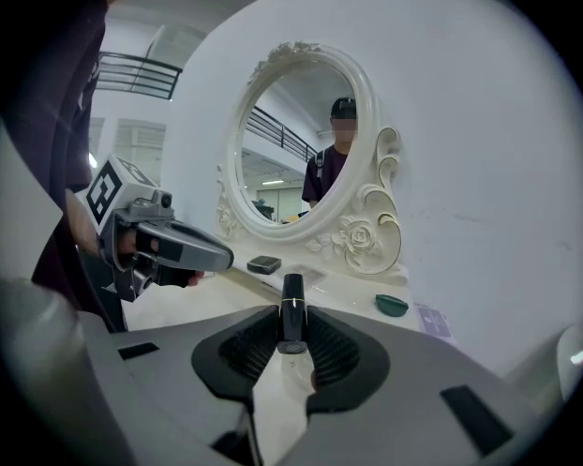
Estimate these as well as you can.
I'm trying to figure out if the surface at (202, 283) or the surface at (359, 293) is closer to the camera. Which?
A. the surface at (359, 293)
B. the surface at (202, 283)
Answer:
A
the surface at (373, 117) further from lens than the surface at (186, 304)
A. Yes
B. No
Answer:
B
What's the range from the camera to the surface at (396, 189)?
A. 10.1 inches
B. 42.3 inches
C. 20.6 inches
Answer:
A
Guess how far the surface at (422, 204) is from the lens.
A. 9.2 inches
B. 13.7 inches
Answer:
A
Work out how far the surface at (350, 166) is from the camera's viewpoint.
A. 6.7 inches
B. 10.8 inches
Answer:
B
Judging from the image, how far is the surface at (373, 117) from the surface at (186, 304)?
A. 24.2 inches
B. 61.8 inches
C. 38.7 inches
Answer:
A
